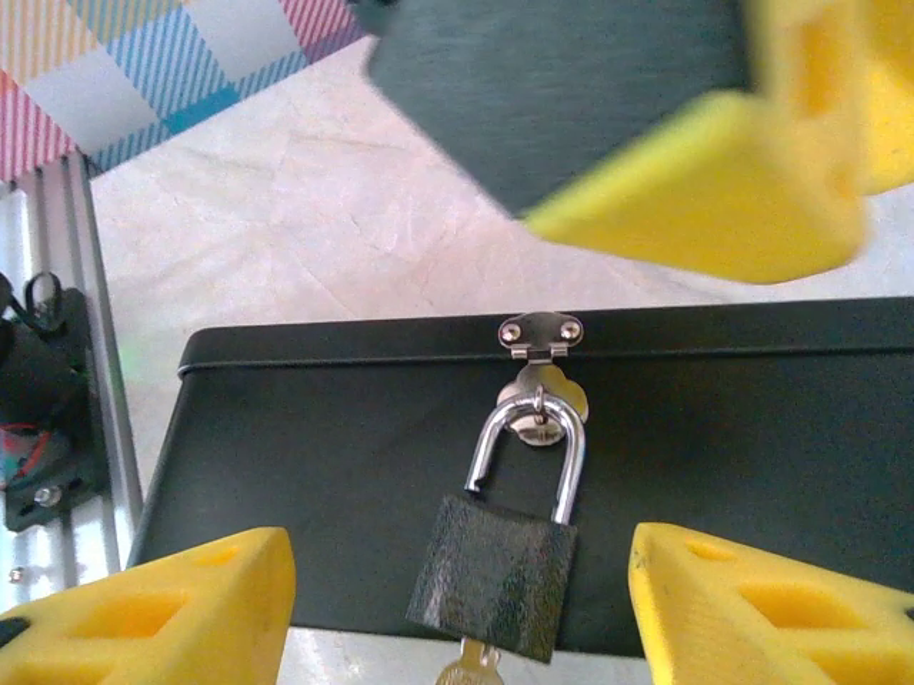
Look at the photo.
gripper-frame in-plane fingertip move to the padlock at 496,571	1 cm to the right, 3 cm down
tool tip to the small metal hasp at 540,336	7 cm
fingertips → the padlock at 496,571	3 cm
